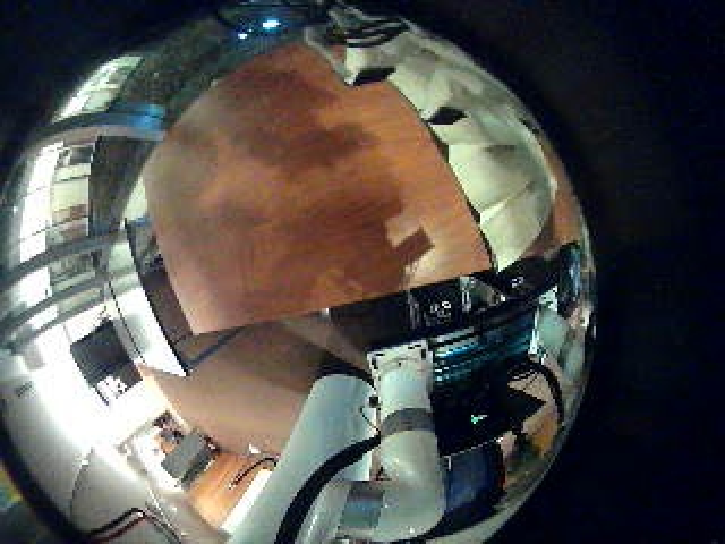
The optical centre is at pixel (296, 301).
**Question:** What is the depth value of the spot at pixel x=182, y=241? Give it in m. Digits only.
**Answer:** 0.367

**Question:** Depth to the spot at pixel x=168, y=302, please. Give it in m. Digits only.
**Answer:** 1.710

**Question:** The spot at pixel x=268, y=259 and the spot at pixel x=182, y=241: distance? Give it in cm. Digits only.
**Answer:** 26.1

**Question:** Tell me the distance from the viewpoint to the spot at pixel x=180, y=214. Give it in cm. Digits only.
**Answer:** 34.2

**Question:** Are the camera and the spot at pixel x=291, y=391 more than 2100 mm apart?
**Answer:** no

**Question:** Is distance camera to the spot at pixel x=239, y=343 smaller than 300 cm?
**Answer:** yes

